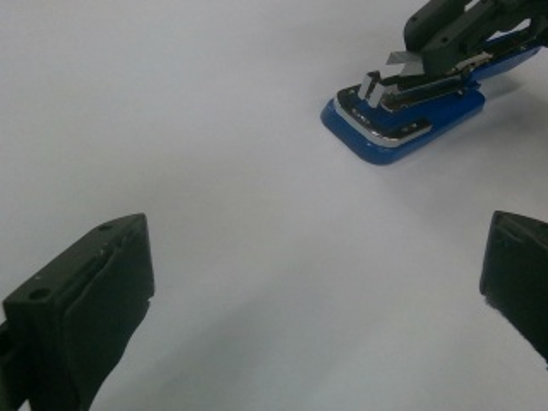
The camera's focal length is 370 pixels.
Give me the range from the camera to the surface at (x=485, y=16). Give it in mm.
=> 188 millimeters
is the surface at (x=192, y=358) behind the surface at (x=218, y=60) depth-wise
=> no
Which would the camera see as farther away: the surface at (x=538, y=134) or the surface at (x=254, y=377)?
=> the surface at (x=538, y=134)
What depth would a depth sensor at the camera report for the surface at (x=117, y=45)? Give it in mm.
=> 255 millimeters
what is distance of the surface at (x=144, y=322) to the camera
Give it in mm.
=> 140 millimeters
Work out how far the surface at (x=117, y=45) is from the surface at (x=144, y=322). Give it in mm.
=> 201 millimeters
